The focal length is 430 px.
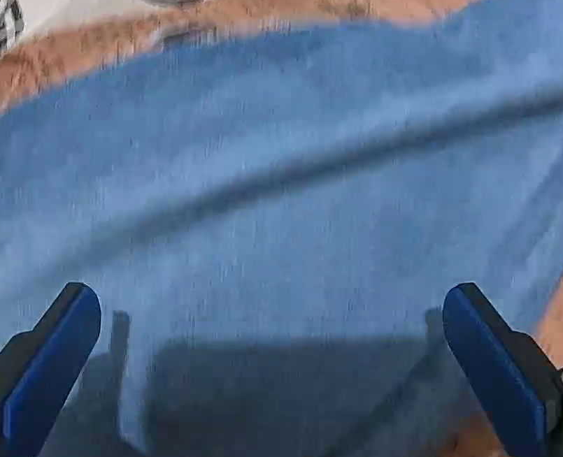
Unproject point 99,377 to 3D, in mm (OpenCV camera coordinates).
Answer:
(-58, 50, 125)

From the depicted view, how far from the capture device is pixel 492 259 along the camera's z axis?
5.93 inches

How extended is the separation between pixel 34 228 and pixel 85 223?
0.025m

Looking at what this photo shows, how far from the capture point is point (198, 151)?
16.4cm

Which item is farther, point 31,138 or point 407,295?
point 31,138

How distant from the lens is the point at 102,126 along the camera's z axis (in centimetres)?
17.4

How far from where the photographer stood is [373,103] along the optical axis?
0.183 meters

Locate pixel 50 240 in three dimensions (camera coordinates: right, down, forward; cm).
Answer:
(-8.9, 0.7, 15.0)

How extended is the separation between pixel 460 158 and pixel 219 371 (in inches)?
5.01

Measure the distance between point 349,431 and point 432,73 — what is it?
0.595 feet

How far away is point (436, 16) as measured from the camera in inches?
12.10

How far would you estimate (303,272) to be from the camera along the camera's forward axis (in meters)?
0.144

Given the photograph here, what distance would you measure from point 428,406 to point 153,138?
14.5 cm

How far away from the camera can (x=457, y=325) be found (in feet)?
0.343

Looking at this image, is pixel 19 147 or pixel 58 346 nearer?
pixel 58 346

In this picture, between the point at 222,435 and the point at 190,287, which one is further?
the point at 190,287

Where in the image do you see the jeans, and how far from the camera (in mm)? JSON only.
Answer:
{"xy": [269, 151], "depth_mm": 160}

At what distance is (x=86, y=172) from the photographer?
16.3 centimetres
